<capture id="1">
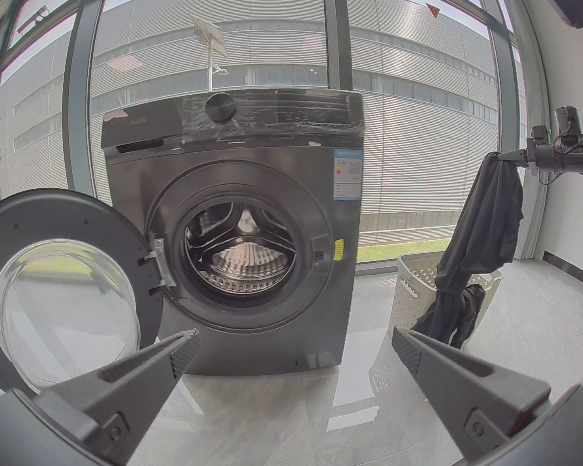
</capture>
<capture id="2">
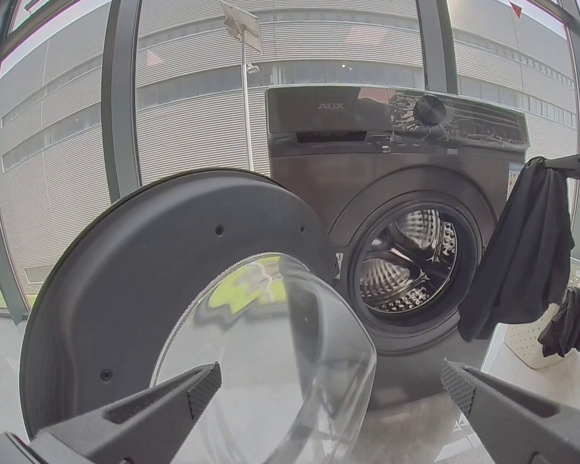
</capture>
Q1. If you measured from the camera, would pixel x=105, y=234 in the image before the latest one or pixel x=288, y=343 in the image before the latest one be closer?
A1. pixel x=105, y=234 in the image before the latest one

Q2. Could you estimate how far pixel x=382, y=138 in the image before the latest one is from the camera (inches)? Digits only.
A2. 41.2

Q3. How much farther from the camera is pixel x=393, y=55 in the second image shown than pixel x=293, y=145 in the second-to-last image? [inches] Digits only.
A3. 19.7

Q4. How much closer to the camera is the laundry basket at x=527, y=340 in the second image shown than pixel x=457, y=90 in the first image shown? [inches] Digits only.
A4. 16.8

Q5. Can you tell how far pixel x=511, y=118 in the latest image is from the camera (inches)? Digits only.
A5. 14.2

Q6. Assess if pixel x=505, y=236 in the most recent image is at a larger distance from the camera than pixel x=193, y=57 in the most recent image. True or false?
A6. False.

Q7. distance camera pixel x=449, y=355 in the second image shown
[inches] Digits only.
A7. 20.3

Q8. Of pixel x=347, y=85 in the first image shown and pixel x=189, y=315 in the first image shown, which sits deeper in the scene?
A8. pixel x=347, y=85 in the first image shown

